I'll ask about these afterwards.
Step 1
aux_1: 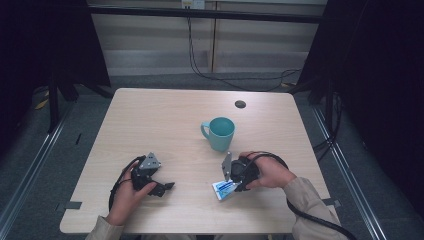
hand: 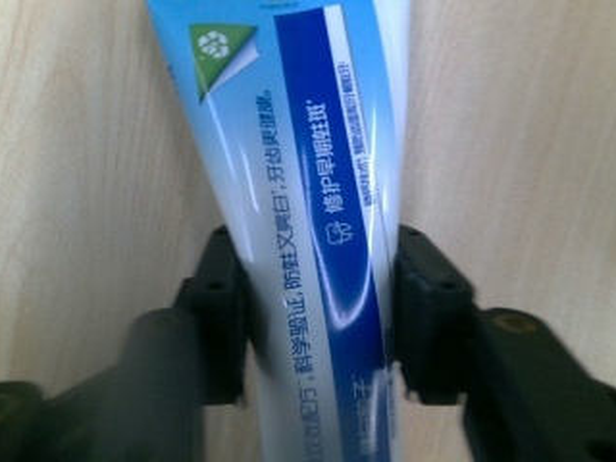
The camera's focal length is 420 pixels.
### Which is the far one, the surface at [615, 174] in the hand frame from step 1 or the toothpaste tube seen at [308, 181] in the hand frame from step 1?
the surface at [615, 174] in the hand frame from step 1

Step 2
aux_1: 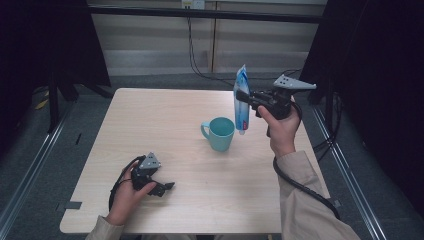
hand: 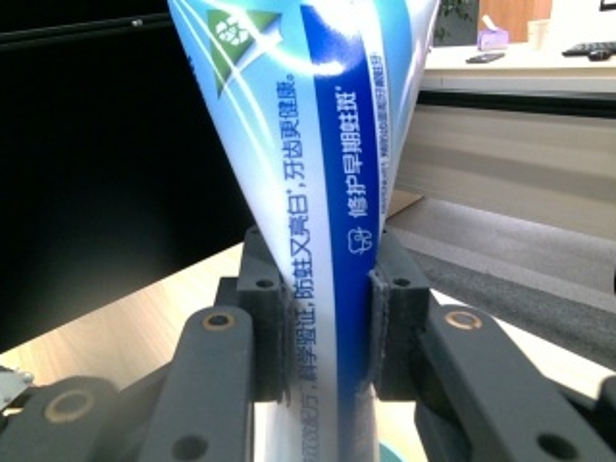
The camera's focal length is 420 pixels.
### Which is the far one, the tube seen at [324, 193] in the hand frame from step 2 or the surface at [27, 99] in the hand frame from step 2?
the surface at [27, 99] in the hand frame from step 2

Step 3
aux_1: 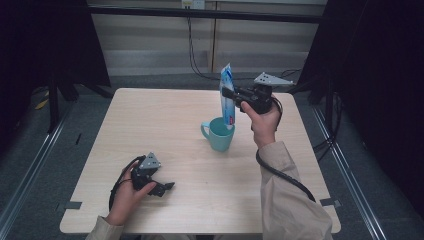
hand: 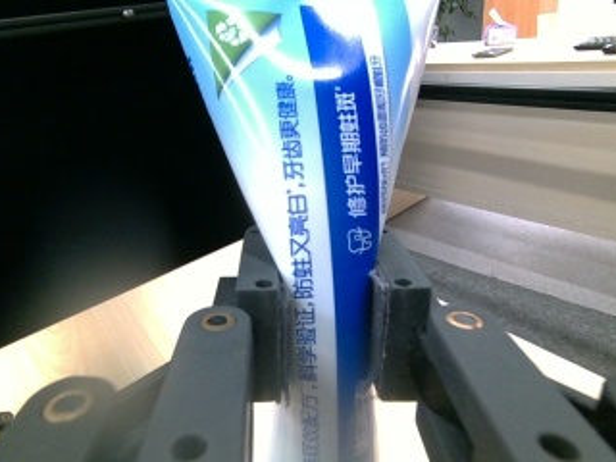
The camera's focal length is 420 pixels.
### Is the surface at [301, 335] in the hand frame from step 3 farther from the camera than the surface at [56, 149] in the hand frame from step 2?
no

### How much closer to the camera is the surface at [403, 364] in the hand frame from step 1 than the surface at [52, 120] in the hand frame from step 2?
98.4 cm

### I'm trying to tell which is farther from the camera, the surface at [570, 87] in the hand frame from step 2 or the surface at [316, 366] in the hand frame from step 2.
the surface at [570, 87] in the hand frame from step 2

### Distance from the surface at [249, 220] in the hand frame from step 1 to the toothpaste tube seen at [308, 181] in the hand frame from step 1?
1.3 cm

